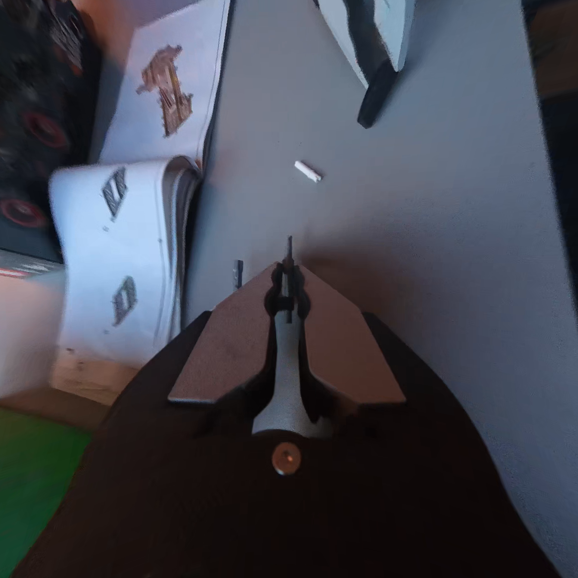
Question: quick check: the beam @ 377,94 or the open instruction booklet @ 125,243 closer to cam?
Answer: beam

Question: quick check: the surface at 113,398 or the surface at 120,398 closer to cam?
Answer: surface at 120,398

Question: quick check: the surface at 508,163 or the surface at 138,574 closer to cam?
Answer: surface at 138,574

